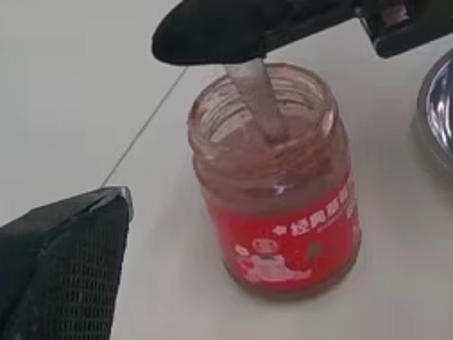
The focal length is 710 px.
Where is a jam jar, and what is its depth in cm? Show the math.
Pixel: (282, 199)
Edges: (206, 203), (349, 163)
Size in the image = √((349 − 206)² + (203 − 163)²) = 148 px
Real size ≈ 5.3 cm
Distance = focal length × real size ÷ size in the image = 710 × 5.3 ÷ 148 = 25.4 cm
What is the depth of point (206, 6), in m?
0.225
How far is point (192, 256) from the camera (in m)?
0.302
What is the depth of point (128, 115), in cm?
38.2
